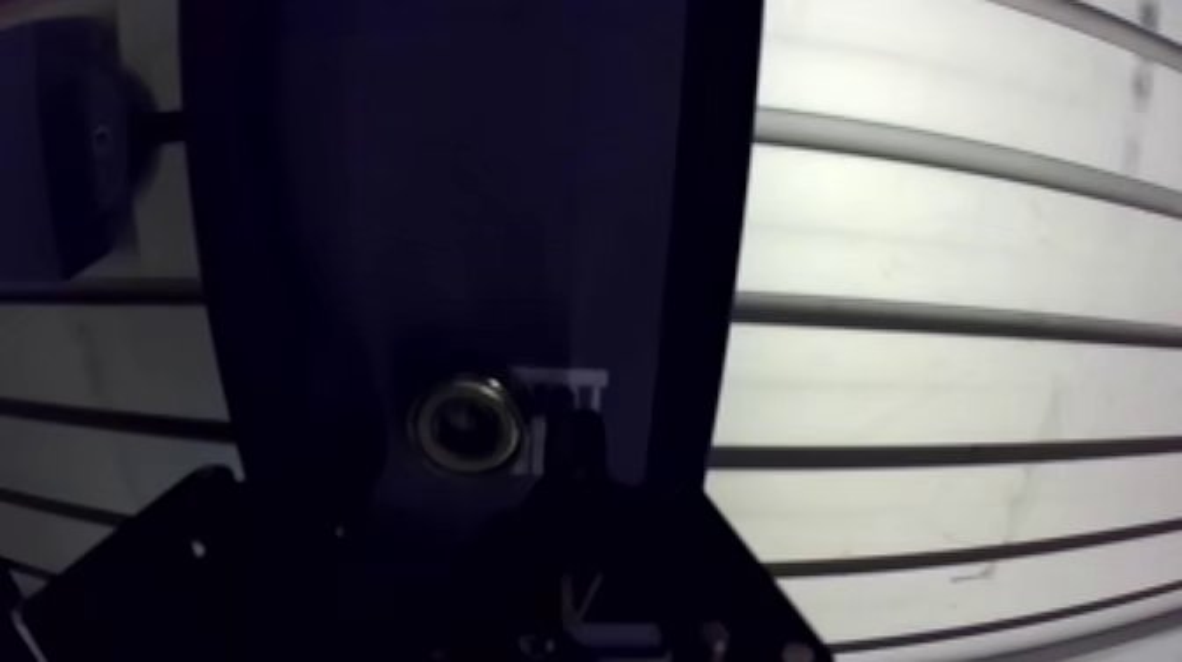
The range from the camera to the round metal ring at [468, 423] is 18 centimetres.
